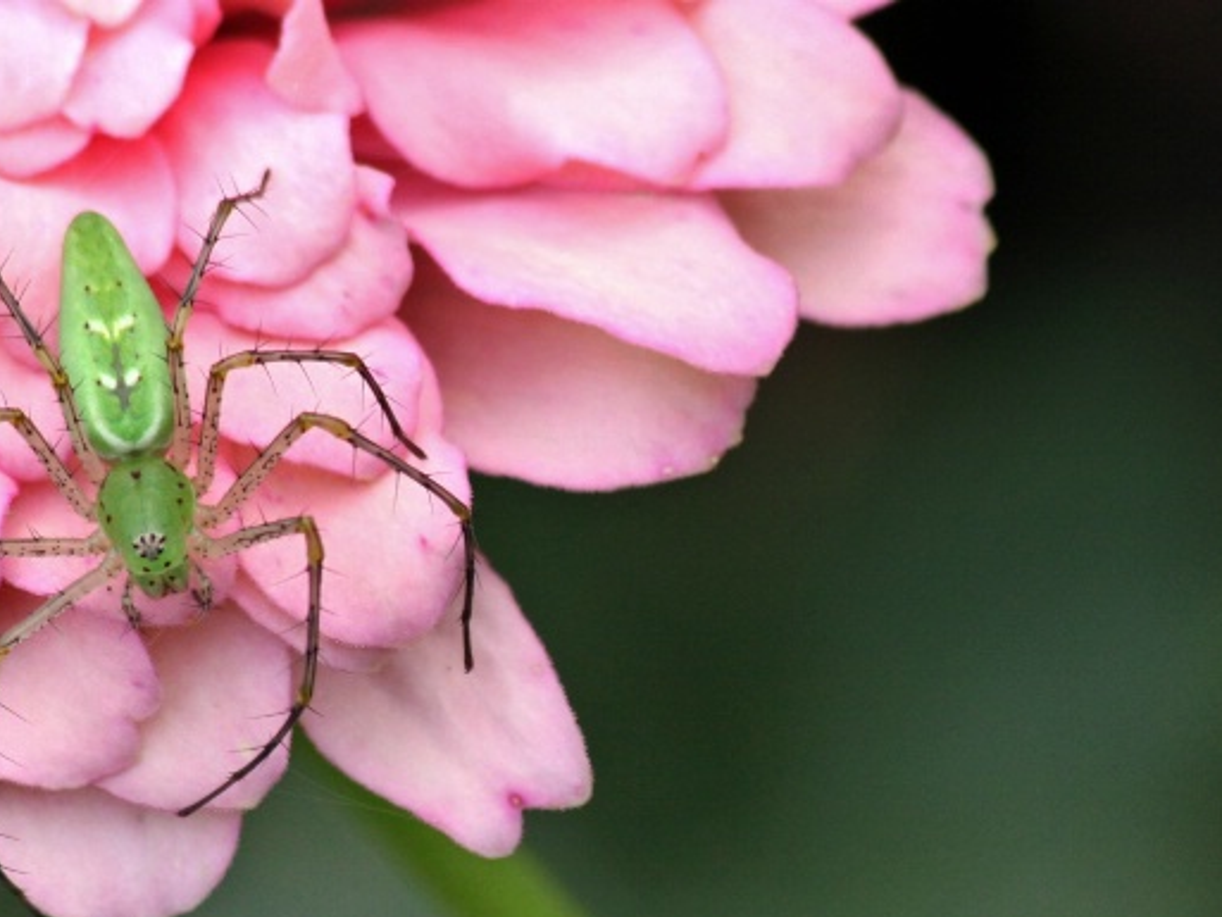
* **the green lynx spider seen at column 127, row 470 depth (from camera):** 15 centimetres.
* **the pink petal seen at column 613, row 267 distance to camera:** 14 centimetres.
